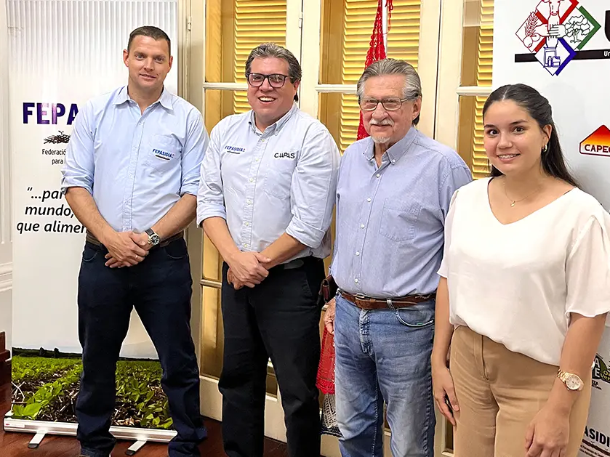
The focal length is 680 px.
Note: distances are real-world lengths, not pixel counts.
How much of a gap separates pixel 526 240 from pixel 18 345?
2413 mm

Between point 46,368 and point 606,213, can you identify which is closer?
point 606,213

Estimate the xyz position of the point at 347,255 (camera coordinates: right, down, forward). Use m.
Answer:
(0.13, 0.08, 2.14)

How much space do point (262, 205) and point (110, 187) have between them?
0.71 metres

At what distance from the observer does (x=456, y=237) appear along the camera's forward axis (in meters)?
1.83

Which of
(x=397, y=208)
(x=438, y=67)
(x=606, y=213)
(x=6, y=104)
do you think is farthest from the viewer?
(x=6, y=104)

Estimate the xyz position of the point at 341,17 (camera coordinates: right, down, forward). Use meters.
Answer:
(0.15, -0.88, 2.85)

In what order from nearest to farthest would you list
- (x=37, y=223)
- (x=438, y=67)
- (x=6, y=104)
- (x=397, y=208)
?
(x=397, y=208)
(x=438, y=67)
(x=37, y=223)
(x=6, y=104)

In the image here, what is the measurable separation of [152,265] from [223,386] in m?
0.56

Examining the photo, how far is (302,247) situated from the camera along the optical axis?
7.82 ft

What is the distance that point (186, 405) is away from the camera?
2876 millimetres

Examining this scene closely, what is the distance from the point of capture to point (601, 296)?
1.59 metres

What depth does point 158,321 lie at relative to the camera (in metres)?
2.79

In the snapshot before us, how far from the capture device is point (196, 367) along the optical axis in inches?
115

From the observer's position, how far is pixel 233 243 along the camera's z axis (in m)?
2.47

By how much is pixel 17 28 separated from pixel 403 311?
2.10m

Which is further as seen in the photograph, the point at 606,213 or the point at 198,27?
the point at 198,27

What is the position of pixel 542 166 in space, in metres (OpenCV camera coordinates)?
(0.60, -0.16, 1.74)

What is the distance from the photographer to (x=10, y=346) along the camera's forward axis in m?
3.76

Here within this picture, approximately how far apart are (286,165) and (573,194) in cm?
105

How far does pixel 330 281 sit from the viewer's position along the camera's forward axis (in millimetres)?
2385

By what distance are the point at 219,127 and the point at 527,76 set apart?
1166 mm

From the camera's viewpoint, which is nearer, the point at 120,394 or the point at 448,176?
the point at 448,176
